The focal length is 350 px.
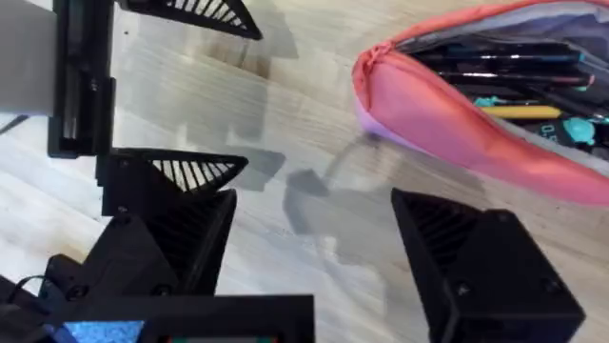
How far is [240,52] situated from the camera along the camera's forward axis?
1.187ft

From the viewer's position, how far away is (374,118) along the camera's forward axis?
298 mm

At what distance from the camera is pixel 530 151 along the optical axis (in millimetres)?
234

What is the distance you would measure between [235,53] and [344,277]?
0.26 meters

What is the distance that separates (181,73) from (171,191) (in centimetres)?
18.6

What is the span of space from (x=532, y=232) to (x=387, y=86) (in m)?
0.19

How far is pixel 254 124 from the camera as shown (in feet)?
1.19

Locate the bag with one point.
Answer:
[476,105]

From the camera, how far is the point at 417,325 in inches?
13.26

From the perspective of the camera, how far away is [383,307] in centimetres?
34.3

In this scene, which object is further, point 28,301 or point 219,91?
point 28,301

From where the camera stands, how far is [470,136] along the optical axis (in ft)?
0.80

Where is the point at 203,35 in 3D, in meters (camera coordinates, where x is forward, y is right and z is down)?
(0.370, -0.112, -0.139)

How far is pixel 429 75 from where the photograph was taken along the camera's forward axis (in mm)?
235

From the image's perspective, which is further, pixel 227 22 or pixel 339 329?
pixel 339 329

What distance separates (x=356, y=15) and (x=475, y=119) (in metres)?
0.16

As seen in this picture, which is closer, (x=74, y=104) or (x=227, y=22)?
(x=74, y=104)

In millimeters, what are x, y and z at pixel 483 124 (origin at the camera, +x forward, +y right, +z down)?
(238, 120, -29)
